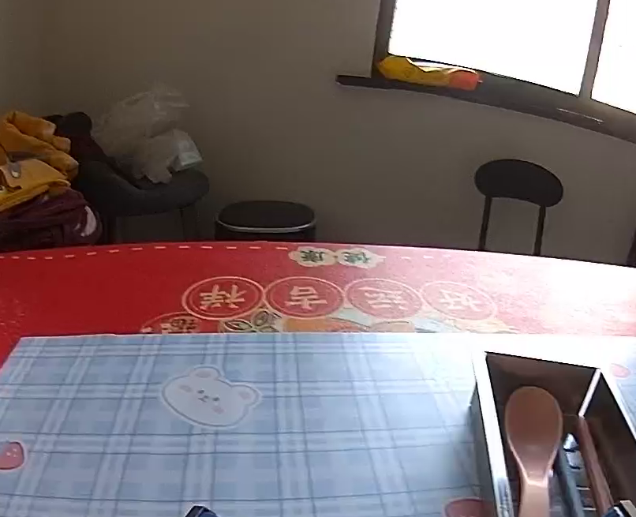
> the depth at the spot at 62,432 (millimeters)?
255 millimeters
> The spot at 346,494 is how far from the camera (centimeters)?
22.4 centimeters
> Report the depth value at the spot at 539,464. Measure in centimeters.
22.5 centimeters
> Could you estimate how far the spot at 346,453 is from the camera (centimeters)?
25.3 centimeters
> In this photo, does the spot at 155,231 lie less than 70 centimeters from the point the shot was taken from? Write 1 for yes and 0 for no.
0
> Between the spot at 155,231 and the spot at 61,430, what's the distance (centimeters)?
90.2 centimeters
